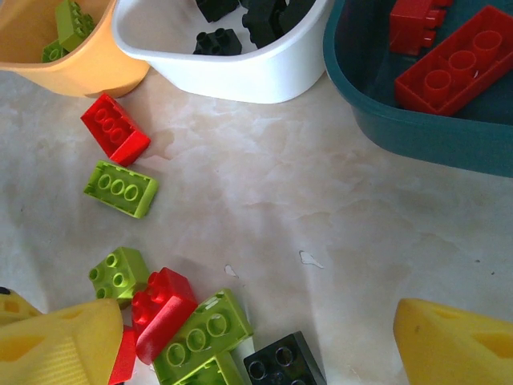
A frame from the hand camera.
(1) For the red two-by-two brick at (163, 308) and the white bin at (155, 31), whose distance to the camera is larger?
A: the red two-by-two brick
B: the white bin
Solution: B
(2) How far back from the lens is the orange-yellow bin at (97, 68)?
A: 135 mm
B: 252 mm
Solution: B
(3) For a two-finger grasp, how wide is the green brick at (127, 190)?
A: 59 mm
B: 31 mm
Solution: B
